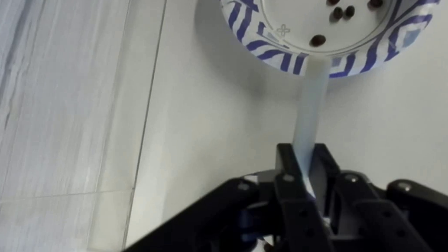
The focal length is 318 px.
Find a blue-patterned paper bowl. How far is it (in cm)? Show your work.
Pixel: (240, 12)
Edge pixels: (229, 26), (425, 26)
Size in pixels = 425 - 229 = 196 px
Real size: about 12.9 cm
Depth = focal length * real size / size in pixels = 318 * 12.9 / 196 = 20.9 cm
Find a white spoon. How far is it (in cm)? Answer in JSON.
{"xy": [310, 106], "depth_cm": 16.4}
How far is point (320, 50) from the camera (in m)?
0.244
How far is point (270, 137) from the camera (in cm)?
24.6
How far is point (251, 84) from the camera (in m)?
0.254
